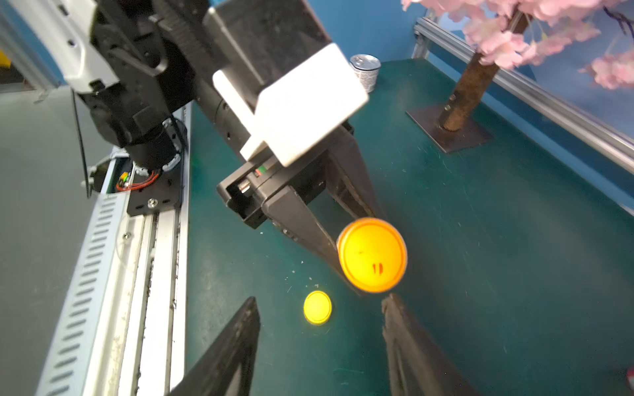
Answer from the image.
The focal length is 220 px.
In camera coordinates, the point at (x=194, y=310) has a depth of 0.265 m.
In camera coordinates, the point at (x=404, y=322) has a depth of 0.077 m.
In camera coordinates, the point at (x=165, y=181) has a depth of 0.368 m.
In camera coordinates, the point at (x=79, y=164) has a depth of 0.391 m.
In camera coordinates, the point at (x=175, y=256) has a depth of 0.306 m.
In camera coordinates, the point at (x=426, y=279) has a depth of 0.302 m.
